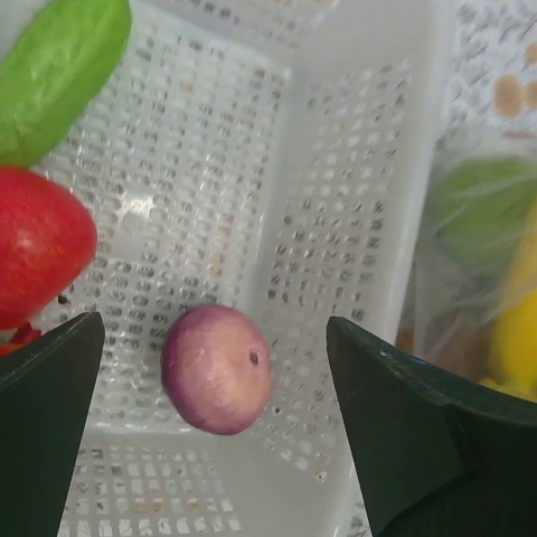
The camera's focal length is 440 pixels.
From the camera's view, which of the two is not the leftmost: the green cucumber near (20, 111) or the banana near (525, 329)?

the banana

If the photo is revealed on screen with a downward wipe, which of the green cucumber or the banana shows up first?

the green cucumber

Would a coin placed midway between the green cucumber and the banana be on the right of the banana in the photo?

no

